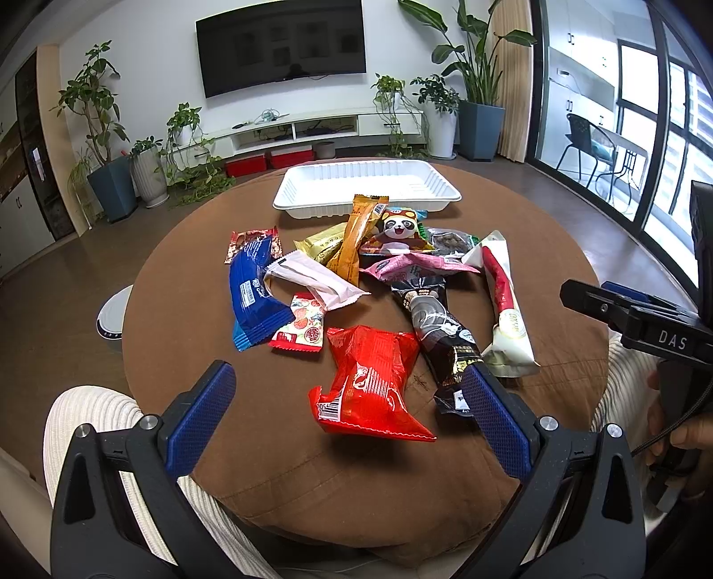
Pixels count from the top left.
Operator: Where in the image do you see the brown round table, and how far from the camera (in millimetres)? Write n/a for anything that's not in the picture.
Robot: (276, 463), 143 mm
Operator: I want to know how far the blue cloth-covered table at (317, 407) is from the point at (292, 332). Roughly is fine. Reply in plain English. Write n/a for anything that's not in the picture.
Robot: n/a
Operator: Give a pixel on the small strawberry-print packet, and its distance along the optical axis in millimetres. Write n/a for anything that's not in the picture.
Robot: (301, 328), 213 mm
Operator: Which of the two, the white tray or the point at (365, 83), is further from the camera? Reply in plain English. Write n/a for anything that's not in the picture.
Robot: Between the point at (365, 83) and the white tray, the one that lies farther from the camera is the point at (365, 83).
